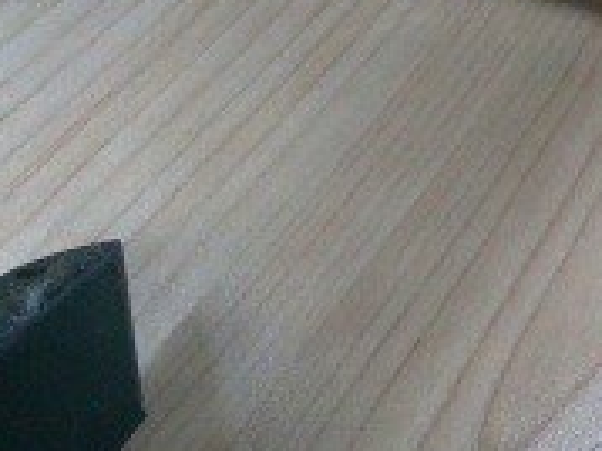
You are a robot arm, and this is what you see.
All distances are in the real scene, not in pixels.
Going straight from pixel column 506, row 139 to pixel column 529, row 388 covers 39 millimeters.
The camera sees pixel column 371, row 287 at a depth of 103 millimeters.
In this image, the depth of pixel column 506, row 139 is roughly 110 millimeters.
Looking at pixel column 361, row 260 and pixel column 62, row 371, the camera sits closer to pixel column 62, row 371.
